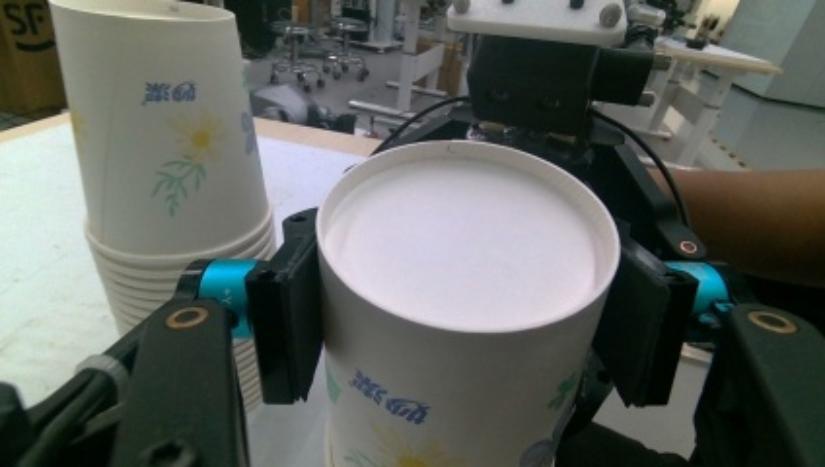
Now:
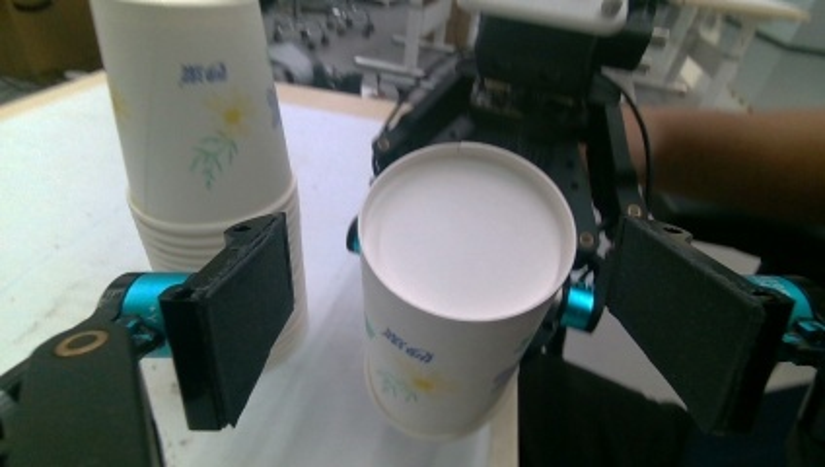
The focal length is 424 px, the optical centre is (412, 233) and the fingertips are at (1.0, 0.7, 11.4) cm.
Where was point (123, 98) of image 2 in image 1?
[82, 117]
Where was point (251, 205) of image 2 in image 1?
[221, 236]
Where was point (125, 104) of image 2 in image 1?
[84, 123]
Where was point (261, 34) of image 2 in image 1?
[237, 56]
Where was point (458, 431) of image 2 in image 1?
out of view
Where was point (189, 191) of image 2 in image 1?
[150, 218]
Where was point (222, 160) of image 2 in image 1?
[188, 186]
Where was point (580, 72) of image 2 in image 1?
[582, 99]
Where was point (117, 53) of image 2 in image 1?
[77, 69]
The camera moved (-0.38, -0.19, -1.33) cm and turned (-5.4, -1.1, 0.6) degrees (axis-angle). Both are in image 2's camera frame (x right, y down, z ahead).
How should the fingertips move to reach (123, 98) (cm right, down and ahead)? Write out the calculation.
Same point in image 1: (82, 117)
Lens distortion: small
Without the rotation = (82, 117) rotated by (5.4, 1.1, -0.6) degrees = (84, 78)
Parallax in x = 84 - 123 = -39 px
Pixels from centre = 84 - 412 = -328 px
Depth = (focal length * move right - pixels from centre * move ahead) / parallax = (424 * (-0.38) - (-328) * (-1.33)) / (-39) = (-161.12 - 436.24) / (-39) = -597.36 / (-39) = 15.3 cm
Right of the camera: about -10.6 cm
Down from the camera: about -4.9 cm
Offset = (right, down, depth) - fingertips = (-10.6, -4.9, 15.3) - (1.0, 0.7, 11.4) = (-11.6, -5.6, 3.9) cm
Between the fingers? no
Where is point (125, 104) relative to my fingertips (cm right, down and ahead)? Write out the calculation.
Same point in image 1: (84, 123)
Lens distortion: small
Without the rotation = (84, 123) rotated by (5.4, 1.1, -0.6) degrees = (86, 85)
Parallax in x = 86 - 125 = -39 px
Pixels from centre = 86 - 412 = -326 px
Depth = (focal length * move right - pixels from centre * move ahead) / parallax = (424 * (-0.38) - (-326) * (-1.33)) / (-39) = (-161.12 - 433.58) / (-39) = -594.7 / (-39) = 15.2 cm
Right of the camera = (x - centre x) * depth / focal length = (125 - 412) * 15.2 / 424 = -10.3 cm
Down from the camera = (y - centre y) * depth / focal length = (104 - 233) * 15.2 / 424 = -4.6 cm
Offset = (right, down, depth) - fingertips = (-10.3, -4.6, 15.2) - (1.0, 0.7, 11.4) = (-11.3, -5.3, 3.8) cm
Between the fingers? no
